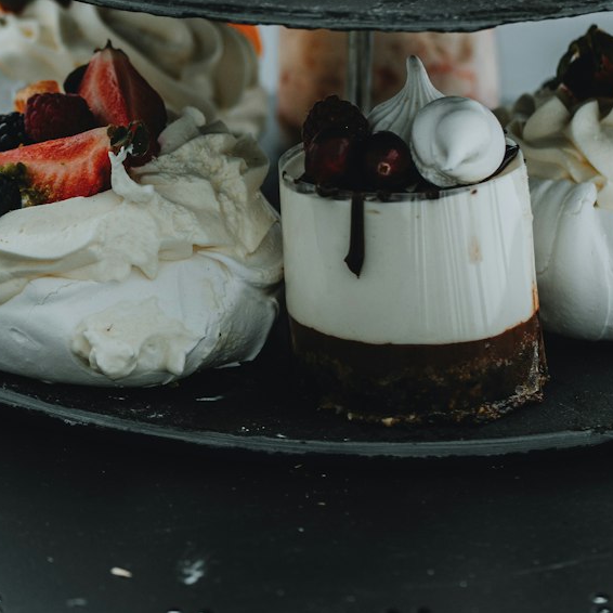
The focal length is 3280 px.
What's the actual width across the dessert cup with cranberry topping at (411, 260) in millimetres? Approximately 61 millimeters.
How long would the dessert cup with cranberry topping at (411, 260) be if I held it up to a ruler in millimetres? around 89 millimeters
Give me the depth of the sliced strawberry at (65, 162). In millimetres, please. Approximately 856 millimeters.
